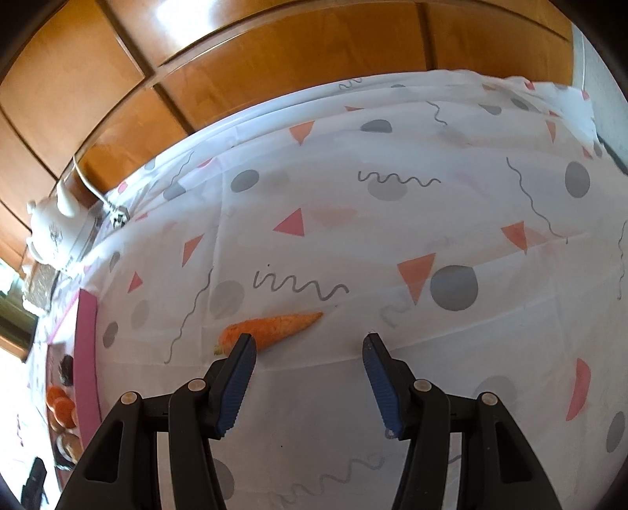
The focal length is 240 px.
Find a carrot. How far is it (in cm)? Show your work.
Pixel: (269, 330)
Edge pixels: (266, 317), (270, 345)
Apparent span = sqrt((270 - 266)^2 + (345 - 317)^2) = 28 px
Physical span: about 1.6 cm
Depth = focal length * physical span / apparent span = 240 * 1.6 / 28 = 13.7 cm
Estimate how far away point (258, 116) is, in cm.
27.4
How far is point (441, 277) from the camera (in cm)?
12.5
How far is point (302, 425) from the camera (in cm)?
11.0
